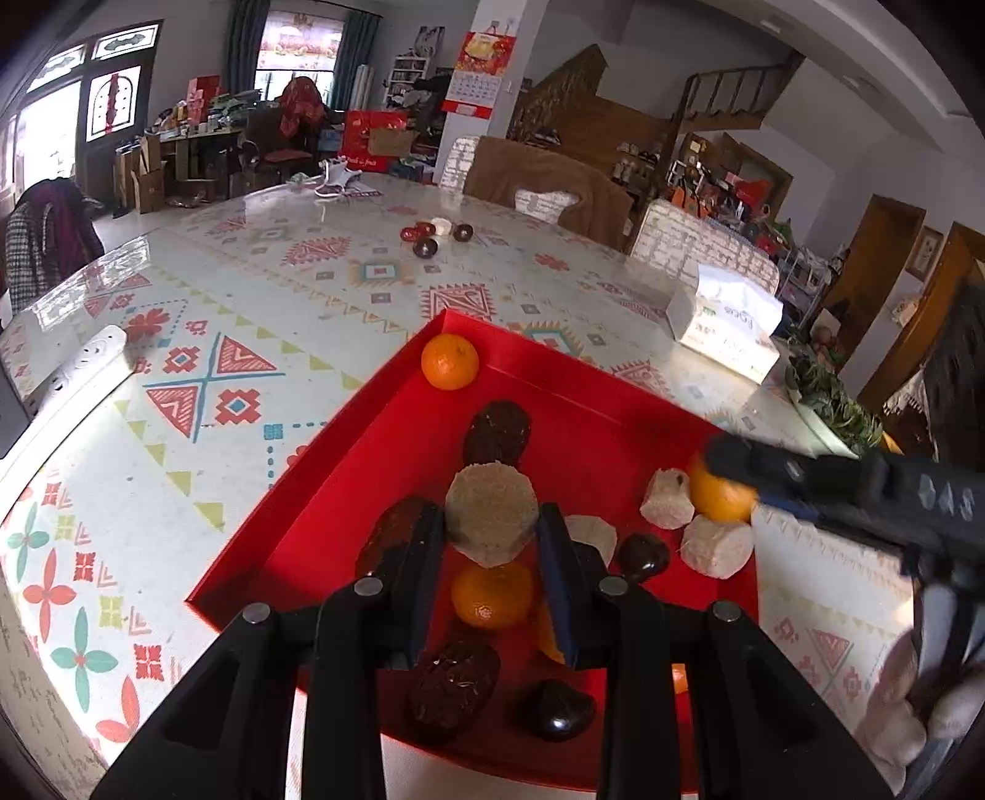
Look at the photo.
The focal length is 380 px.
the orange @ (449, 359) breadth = 4 cm.
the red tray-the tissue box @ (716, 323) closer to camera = The red tray.
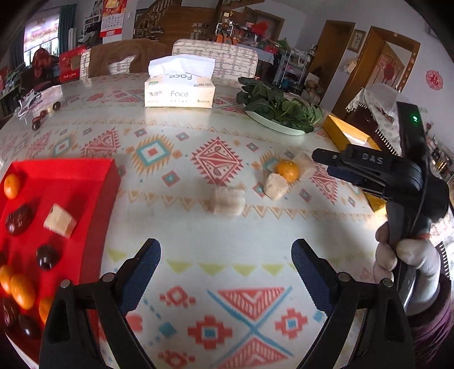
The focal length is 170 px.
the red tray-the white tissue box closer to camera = The red tray.
